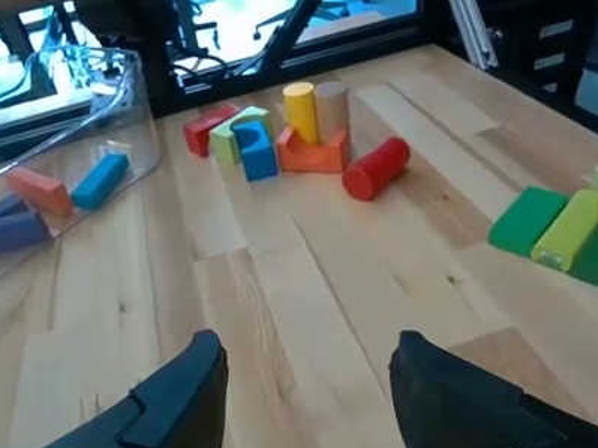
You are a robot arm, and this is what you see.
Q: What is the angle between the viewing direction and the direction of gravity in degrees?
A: 53
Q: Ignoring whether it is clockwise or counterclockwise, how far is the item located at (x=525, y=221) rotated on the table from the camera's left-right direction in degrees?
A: 48
